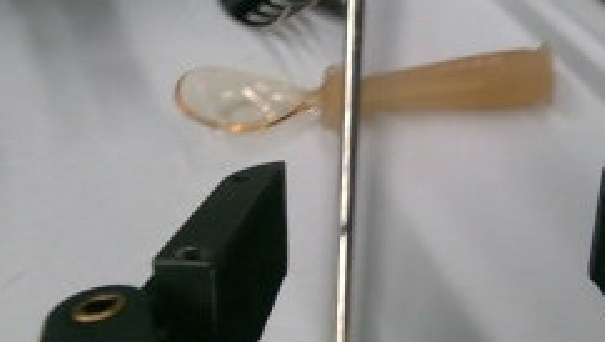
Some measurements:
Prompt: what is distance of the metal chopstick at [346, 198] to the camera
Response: That's 17.4 centimetres.

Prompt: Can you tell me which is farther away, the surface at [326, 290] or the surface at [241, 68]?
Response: Probably the surface at [241, 68].

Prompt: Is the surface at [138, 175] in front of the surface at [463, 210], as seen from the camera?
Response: no

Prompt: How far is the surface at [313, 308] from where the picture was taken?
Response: Approximately 16.2 centimetres.

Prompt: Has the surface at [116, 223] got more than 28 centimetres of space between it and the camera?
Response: no

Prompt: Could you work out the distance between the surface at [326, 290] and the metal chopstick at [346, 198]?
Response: That's roughly 3.0 centimetres.

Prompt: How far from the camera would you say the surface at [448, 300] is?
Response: Estimated at 15.2 centimetres.

